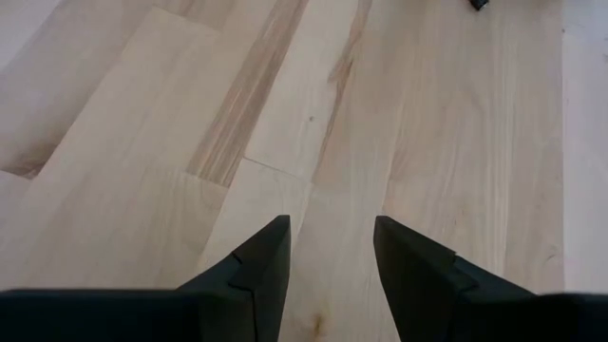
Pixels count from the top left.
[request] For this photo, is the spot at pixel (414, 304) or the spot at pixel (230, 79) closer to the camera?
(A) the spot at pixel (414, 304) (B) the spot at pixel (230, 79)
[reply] A
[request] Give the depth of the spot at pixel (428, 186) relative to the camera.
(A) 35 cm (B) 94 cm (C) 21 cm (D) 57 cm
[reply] C
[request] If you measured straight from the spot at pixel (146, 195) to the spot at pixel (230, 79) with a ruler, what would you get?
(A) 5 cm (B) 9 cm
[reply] B
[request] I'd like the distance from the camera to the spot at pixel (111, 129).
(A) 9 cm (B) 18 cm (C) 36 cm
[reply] B
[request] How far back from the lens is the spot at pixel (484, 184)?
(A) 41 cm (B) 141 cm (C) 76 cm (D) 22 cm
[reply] D
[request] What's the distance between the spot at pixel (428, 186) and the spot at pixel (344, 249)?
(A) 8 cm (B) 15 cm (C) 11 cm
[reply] A
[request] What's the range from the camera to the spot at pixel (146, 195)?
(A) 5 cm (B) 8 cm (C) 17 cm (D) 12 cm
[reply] C
